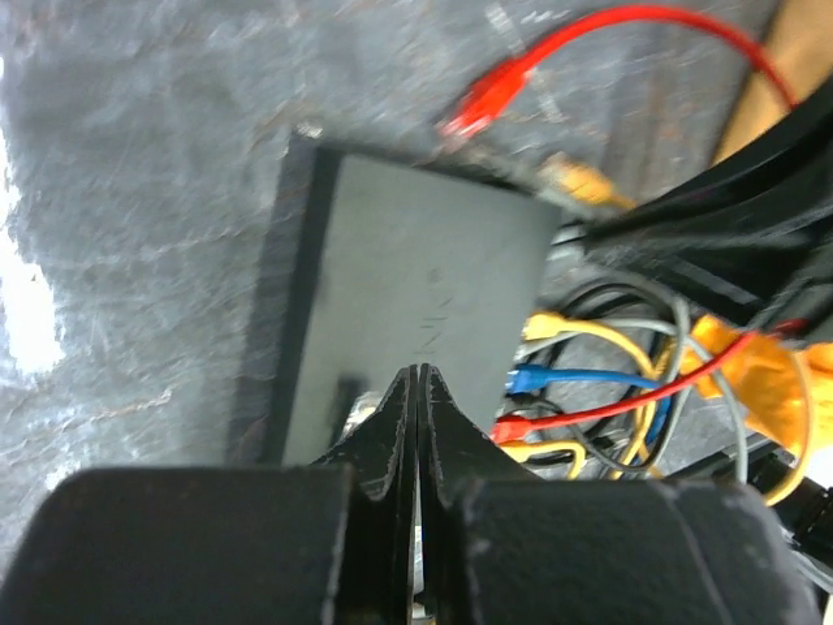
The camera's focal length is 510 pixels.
Q1. How wide should I open the fingers to get around the red plug located at (492, 91)? A rough figure will do.
A1. 15 millimeters

Q2. Which lies at the greater depth: the yellow plug located at (582, 181) or the red plug located at (492, 91)?
A2. the yellow plug

Q3. How long does the red plug located at (492, 91) measure from end to end? A rough figure will do.
A3. 39 millimeters

